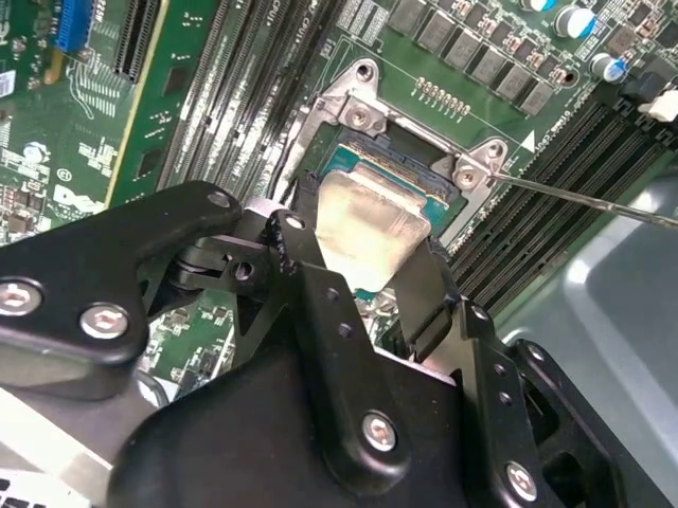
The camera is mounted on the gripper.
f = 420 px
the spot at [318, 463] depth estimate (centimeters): 6.0
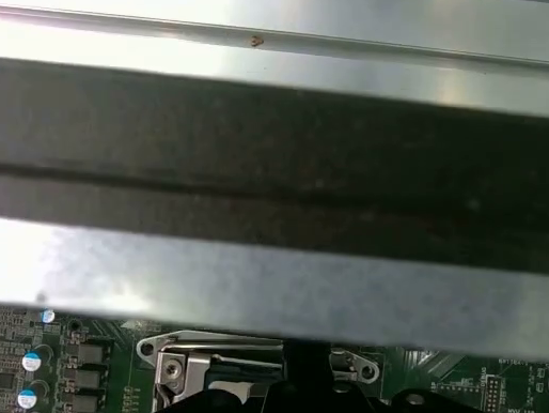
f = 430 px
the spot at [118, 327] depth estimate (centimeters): 18.1
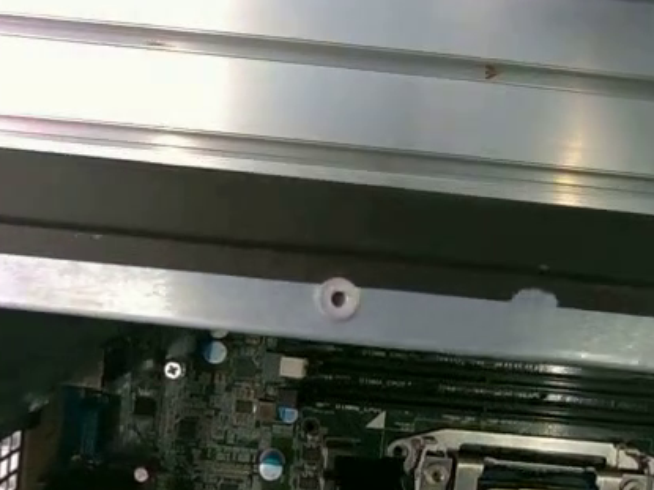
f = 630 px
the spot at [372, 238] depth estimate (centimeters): 7.2
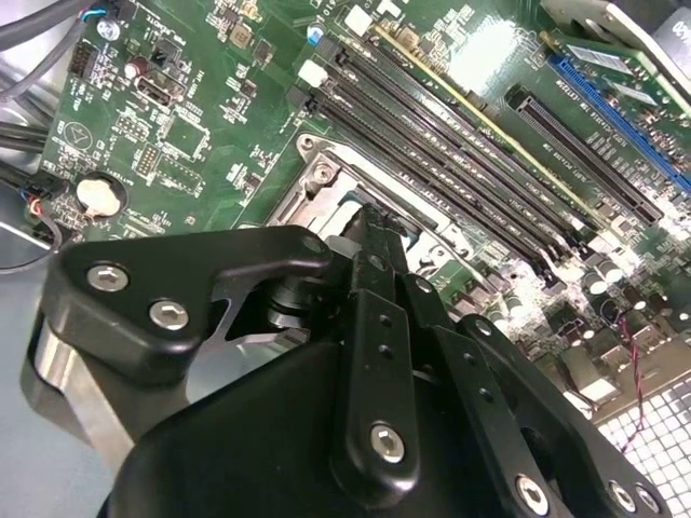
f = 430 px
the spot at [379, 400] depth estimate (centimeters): 7.0
